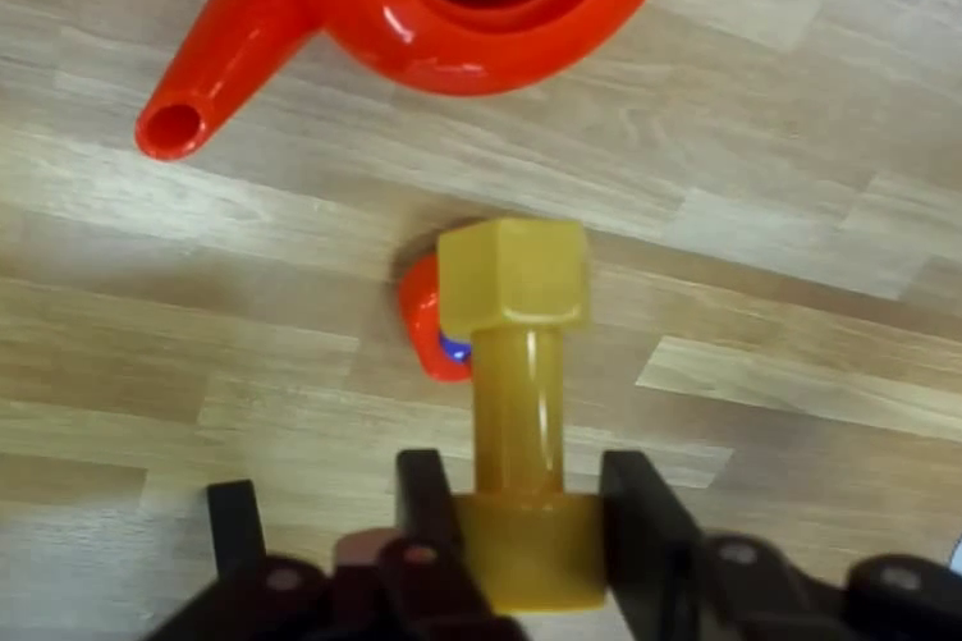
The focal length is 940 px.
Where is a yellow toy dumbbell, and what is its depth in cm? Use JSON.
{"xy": [518, 410], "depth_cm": 16.1}
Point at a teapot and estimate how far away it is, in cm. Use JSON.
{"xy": [422, 44], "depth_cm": 21.1}
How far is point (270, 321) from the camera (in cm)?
34.7
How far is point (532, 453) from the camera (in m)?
0.161
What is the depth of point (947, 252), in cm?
38.7
